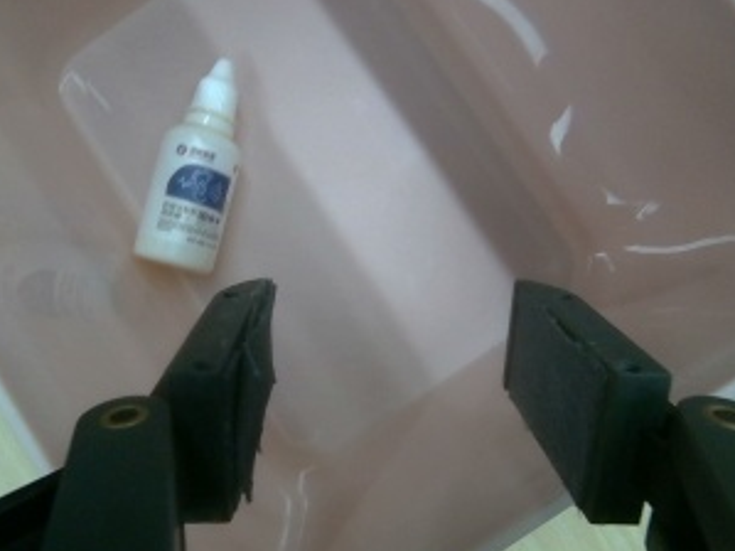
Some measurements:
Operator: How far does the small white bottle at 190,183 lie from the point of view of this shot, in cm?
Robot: 18.8 cm
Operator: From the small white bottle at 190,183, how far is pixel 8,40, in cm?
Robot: 7.8 cm
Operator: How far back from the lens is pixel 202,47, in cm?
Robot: 21.9 cm
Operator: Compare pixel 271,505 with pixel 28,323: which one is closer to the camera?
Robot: pixel 28,323
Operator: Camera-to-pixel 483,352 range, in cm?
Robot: 21.9 cm
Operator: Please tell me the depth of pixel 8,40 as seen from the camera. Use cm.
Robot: 17.7 cm
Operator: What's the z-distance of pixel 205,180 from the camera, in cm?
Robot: 19.0 cm
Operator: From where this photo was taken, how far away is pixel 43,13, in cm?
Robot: 18.5 cm
